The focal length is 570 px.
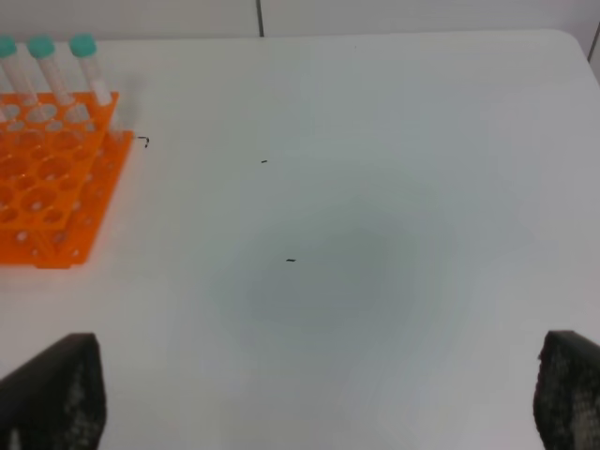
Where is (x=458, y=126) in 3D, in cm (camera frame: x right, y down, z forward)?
(15.8, -10.1, 57.9)

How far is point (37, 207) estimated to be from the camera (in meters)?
0.46

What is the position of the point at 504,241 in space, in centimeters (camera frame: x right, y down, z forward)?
(16.8, 1.3, 47.7)

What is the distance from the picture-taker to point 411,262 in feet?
1.53

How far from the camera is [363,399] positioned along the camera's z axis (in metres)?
0.39

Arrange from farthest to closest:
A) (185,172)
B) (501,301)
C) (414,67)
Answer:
(414,67), (185,172), (501,301)

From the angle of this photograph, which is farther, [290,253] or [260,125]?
[260,125]

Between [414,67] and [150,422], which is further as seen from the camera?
[414,67]

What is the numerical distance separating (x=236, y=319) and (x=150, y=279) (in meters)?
0.08

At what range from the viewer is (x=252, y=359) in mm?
412

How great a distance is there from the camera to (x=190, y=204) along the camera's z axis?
1.698 ft

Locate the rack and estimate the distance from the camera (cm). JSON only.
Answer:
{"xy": [47, 197], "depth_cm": 46.9}

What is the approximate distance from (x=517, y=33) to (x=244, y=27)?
32.8 cm

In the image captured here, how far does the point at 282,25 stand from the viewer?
700 mm

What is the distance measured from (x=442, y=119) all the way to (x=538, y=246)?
0.18m

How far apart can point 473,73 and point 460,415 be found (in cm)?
40.0

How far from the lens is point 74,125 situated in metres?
0.52

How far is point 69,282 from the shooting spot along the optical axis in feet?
1.52
